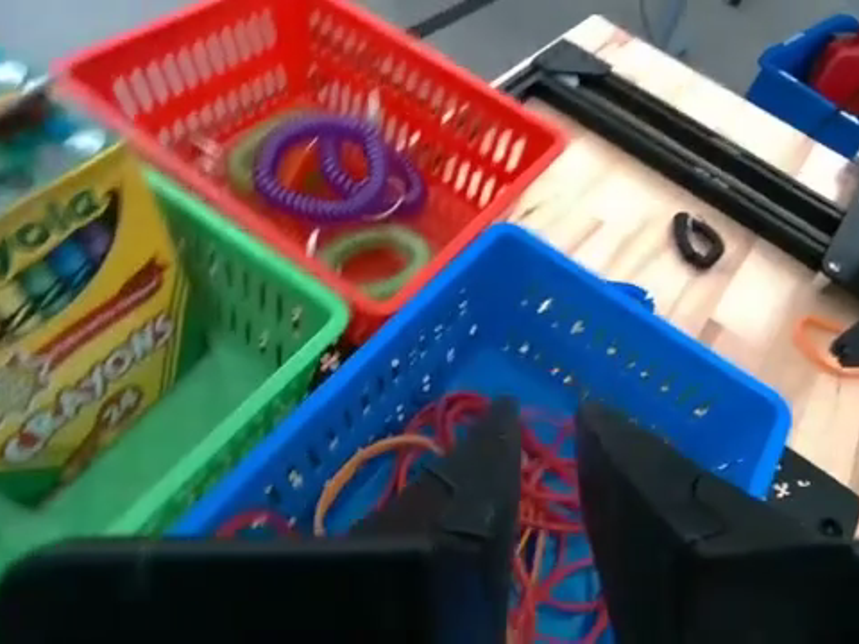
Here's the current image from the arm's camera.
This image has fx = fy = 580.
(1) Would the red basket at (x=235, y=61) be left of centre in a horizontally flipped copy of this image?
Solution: no
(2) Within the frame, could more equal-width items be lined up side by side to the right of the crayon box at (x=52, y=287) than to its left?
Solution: yes
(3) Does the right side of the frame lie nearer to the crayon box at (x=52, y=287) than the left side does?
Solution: no
